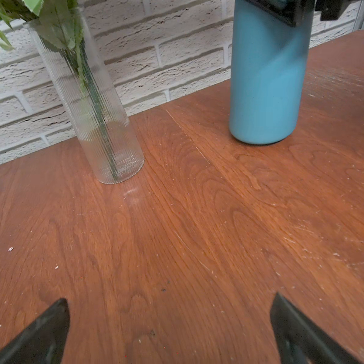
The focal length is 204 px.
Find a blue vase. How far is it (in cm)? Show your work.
Position in the image: (266, 85)
Endpoints: (230, 68), (304, 73)
Apparent size = sqrt((304 - 230)^2 + (73 - 68)^2) = 74 px
Physical size ≈ 9.1 cm
Distance = focal length * physical size / apparent size = 204 * 9.1 / 74 = 25.1 cm
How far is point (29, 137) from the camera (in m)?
0.472
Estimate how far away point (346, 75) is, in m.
0.408
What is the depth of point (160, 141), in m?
0.391
